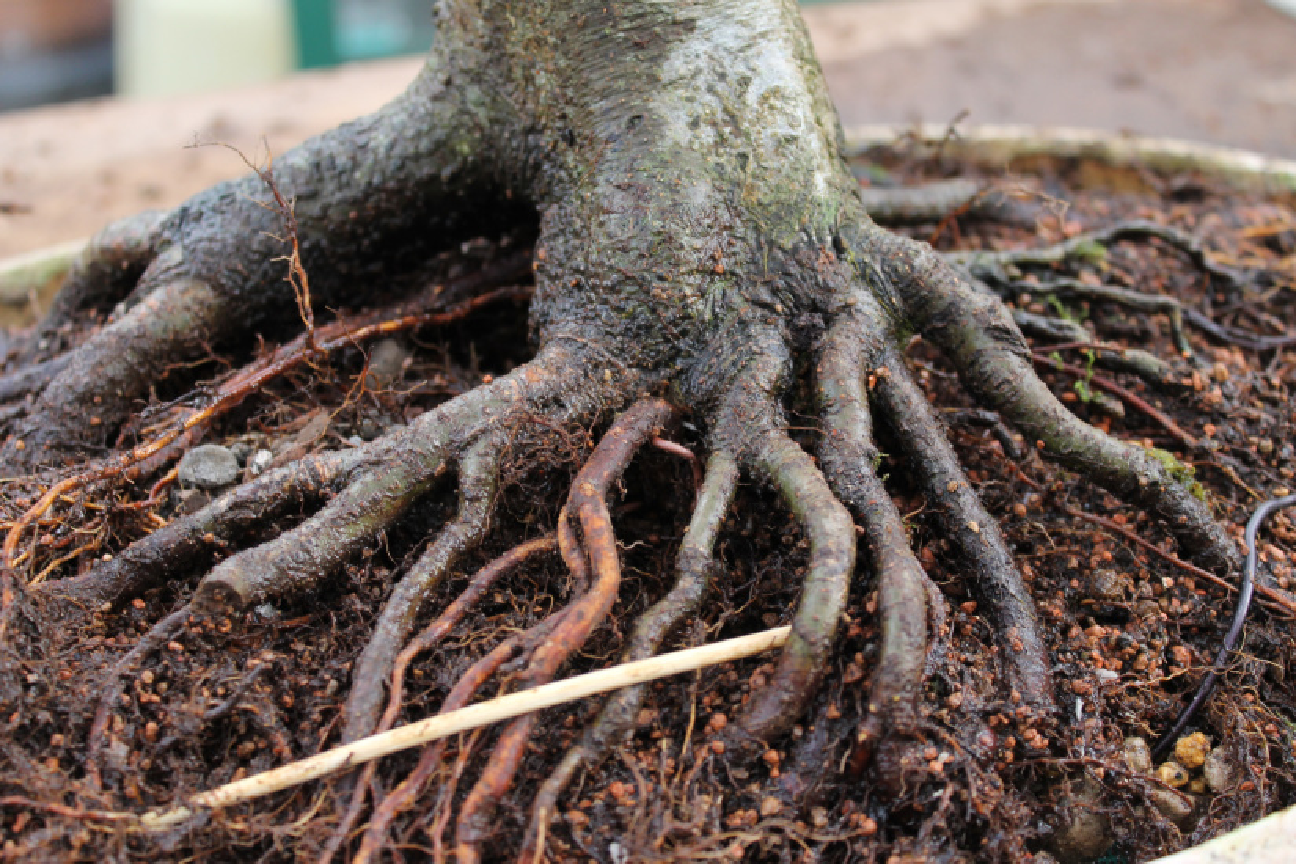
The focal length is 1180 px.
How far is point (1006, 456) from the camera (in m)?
0.217
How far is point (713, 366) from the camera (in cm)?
20.4
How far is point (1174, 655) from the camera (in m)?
0.198
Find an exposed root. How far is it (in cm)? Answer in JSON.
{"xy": [882, 544], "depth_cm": 18.4}
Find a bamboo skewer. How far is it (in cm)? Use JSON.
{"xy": [470, 721], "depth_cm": 16.6}
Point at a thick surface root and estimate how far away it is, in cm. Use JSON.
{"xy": [1034, 401], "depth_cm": 20.6}
